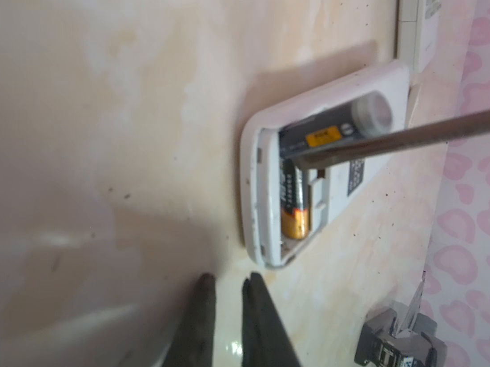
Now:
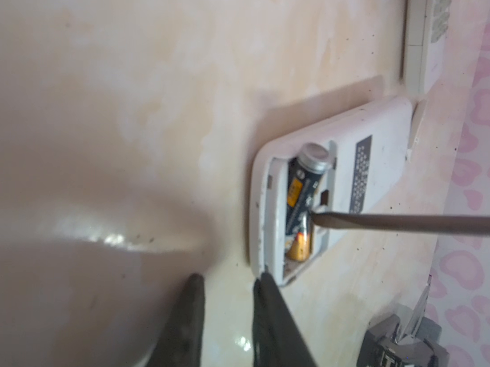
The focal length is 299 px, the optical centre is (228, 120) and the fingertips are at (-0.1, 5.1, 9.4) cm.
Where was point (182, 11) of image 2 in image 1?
out of view
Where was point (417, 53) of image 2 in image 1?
[411, 30]
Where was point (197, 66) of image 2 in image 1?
out of view
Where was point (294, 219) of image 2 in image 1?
[290, 190]
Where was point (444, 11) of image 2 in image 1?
out of view
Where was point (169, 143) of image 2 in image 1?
[146, 84]
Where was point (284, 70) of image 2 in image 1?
[276, 25]
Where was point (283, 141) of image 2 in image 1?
[273, 110]
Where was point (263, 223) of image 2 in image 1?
[256, 201]
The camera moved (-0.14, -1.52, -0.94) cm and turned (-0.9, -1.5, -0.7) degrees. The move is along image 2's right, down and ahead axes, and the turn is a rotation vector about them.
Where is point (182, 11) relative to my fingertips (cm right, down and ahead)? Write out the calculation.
In image 1: out of view, so can't triangulate
Estimated depth ~ 7.6 cm
Right of the camera ~ -1.1 cm
Down from the camera ~ -2.6 cm
From the fingertips = (right, down, depth) - fingertips = (-1.1, -2.6, 7.6) - (-0.1, 5.1, 9.4) = (-1.0, -7.7, -1.8) cm
Between the fingers? no
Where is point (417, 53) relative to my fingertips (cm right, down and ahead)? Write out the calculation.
In image 1: (411, 30)
Lens distortion: small
Corrected for the turn = (411, 30) rotated by (0.9, 1.5, 0.7) degrees = (424, 26)
Shift in y = 26 - 53 = -27 px
Pixels from centre = 26 - 120 = -94 px
Depth = (focal length * move down - pixels from centre * move ahead) / shift = (299 * (-1.52) - (-94) * (-0.94)) / (-27) = (-454.48 - 88.36) / (-27) = -542.84 / (-27) = 20.1 cm
Right of the camera ~ 12.8 cm
Down from the camera ~ -4.2 cm
From the fingertips = (right, down, depth) - fingertips = (12.8, -4.2, 20.1) - (-0.1, 5.1, 9.4) = (12.9, -9.3, 10.7) cm
Between the fingers? no
